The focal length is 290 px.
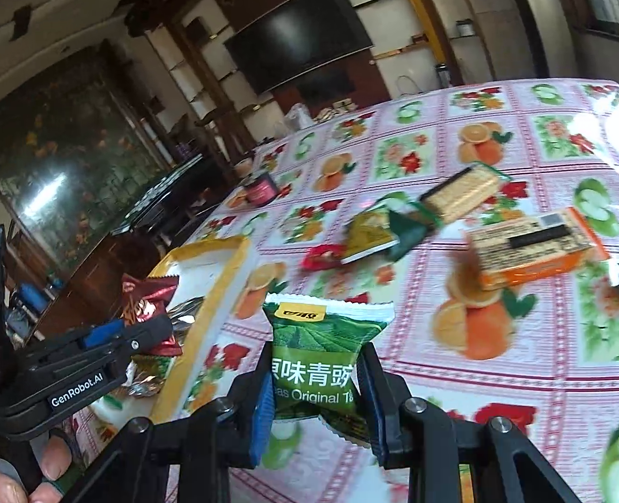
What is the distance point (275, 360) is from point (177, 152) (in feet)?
11.956

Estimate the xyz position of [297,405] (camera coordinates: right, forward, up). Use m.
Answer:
(-0.005, 0.093, -0.054)

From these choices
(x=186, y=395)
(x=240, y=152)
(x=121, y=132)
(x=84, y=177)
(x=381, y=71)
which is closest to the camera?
(x=186, y=395)

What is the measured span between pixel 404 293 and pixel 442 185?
130 mm

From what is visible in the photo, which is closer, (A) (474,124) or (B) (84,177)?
(A) (474,124)

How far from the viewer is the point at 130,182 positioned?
9.002 feet

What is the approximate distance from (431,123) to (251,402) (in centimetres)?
43.3

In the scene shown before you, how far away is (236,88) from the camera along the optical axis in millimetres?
2554

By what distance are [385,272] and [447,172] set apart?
0.167m

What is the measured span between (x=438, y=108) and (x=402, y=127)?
0.235 feet

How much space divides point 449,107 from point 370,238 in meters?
0.299

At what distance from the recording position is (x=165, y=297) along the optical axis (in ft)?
0.626

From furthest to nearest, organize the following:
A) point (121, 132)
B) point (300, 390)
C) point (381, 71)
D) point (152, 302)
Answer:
point (121, 132), point (381, 71), point (152, 302), point (300, 390)

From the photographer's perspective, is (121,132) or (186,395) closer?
(186,395)

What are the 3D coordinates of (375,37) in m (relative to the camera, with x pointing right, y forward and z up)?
(0.482, 1.758, 1.670)

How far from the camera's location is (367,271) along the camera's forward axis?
26.7cm

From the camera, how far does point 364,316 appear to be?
0.103 metres

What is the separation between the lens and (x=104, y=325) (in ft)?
0.552

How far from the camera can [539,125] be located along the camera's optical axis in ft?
0.847

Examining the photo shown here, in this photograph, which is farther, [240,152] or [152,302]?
[240,152]

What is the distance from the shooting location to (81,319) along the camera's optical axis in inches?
82.47

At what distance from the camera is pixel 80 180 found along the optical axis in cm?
226.9

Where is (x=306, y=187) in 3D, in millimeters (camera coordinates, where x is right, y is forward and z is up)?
(-6, 487, 108)
